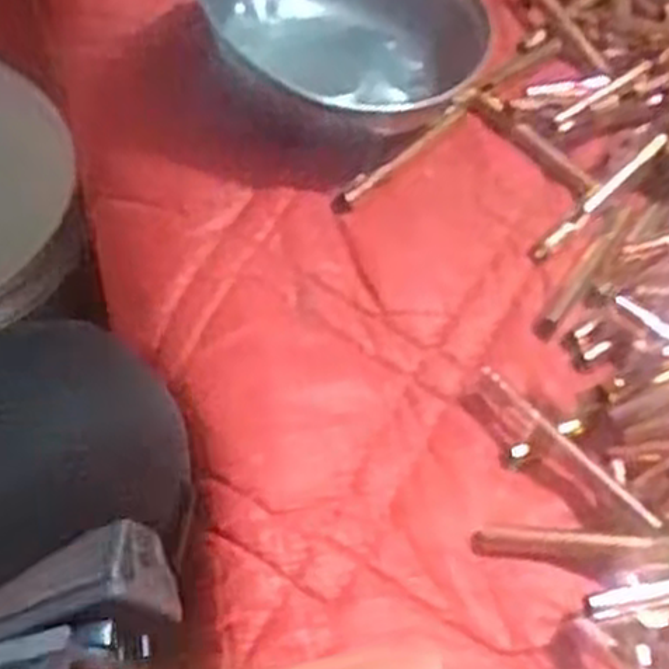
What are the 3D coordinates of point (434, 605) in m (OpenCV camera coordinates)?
(0.036, 0.098, 0.396)

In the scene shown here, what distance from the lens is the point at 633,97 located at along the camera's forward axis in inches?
21.78

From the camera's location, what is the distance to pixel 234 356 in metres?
0.447

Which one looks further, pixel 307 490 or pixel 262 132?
pixel 262 132

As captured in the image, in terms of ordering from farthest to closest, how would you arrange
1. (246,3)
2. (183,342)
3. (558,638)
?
(246,3) > (183,342) > (558,638)

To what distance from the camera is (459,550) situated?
413 millimetres

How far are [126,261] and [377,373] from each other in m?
0.123

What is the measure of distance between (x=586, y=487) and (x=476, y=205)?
0.147 metres

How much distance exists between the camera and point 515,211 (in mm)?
520

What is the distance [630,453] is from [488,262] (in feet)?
0.363

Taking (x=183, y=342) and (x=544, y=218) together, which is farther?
(x=544, y=218)

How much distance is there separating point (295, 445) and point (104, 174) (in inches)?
7.45

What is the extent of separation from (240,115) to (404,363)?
13.7 cm

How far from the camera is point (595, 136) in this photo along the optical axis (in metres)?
0.550

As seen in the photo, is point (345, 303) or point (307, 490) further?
point (345, 303)

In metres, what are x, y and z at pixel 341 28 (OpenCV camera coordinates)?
(0.003, -0.159, 0.582)

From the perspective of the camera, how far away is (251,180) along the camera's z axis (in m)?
0.511

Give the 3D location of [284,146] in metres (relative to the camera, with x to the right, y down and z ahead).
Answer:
(-0.023, -0.085, 0.504)

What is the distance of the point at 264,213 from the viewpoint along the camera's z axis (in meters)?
0.499

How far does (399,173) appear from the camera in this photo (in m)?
0.519

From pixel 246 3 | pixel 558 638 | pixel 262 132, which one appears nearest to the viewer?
pixel 558 638

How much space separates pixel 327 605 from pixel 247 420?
0.265 ft

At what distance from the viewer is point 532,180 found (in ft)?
1.753
